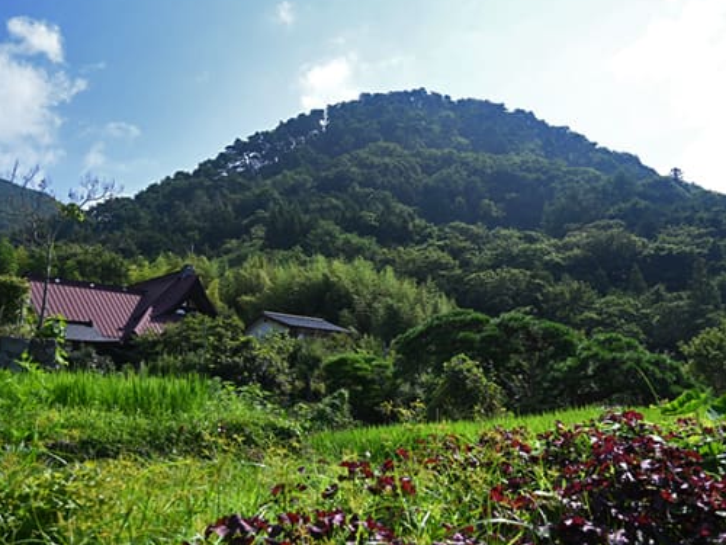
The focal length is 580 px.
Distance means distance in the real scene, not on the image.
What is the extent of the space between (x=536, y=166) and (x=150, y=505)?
61.7 m

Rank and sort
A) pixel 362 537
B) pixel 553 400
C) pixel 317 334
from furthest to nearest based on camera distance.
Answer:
pixel 317 334, pixel 553 400, pixel 362 537

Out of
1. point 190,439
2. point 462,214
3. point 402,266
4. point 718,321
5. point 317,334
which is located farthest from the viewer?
point 462,214

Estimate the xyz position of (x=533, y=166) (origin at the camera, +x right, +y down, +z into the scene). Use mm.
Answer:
(17560, -10936, 59769)

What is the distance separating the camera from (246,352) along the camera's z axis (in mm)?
10757

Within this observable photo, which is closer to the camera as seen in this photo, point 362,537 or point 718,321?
point 362,537

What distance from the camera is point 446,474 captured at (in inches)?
106

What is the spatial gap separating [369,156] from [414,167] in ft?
16.9

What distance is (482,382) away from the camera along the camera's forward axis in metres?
7.26

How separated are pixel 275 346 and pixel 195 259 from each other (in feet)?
58.3

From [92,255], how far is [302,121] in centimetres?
5008

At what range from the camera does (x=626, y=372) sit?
6.89 m

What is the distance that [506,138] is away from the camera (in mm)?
74969

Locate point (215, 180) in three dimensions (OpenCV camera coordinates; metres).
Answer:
(-12.43, -7.72, 48.33)

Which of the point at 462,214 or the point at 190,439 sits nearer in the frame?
the point at 190,439

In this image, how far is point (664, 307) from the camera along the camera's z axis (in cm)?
2862

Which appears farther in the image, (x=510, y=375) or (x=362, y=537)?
(x=510, y=375)

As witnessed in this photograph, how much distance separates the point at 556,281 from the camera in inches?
1347

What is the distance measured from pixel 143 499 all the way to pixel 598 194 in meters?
52.4

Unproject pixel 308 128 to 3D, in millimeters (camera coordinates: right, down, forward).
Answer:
(-6793, -17902, 71574)

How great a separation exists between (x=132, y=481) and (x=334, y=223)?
1559 inches

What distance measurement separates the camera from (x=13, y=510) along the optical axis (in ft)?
6.66

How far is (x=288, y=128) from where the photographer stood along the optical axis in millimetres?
70713
